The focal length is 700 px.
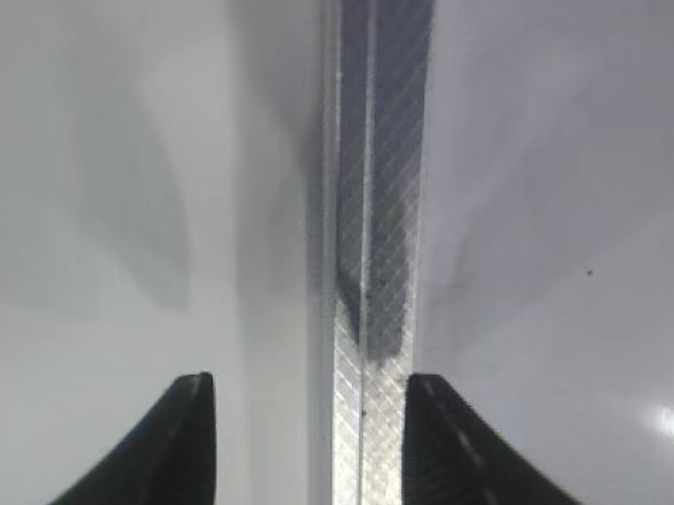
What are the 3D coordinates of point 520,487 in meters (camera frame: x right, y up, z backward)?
(0.021, -0.028, -0.085)

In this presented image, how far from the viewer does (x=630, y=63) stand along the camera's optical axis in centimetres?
12.8

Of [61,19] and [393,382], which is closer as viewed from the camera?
[61,19]

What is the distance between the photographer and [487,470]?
0.288ft

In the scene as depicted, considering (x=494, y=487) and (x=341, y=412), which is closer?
(x=494, y=487)

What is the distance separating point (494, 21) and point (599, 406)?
0.286 feet

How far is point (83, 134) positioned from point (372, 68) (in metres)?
0.053

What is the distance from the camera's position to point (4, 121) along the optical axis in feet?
0.389

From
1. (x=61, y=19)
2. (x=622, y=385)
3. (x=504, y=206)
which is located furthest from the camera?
(x=622, y=385)

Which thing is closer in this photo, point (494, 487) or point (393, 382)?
point (494, 487)

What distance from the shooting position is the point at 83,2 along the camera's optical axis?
113 millimetres

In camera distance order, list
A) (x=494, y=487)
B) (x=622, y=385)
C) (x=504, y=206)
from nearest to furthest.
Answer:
(x=494, y=487) < (x=504, y=206) < (x=622, y=385)

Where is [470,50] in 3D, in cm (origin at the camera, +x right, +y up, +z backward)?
(2.3, 3.5, -12.3)

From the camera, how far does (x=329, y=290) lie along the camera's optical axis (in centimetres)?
14.3

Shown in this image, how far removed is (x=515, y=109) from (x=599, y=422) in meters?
0.075

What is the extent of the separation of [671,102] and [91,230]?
11.0 centimetres

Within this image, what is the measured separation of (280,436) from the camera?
0.155 metres

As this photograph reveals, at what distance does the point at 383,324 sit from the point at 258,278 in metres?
0.027

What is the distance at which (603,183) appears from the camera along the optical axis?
13.7cm

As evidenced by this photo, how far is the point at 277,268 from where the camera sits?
139 mm

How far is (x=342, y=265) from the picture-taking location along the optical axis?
14.0 cm

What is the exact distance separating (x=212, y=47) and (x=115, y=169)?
0.093 feet

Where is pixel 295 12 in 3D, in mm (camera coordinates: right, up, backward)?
(-7, 42, -120)
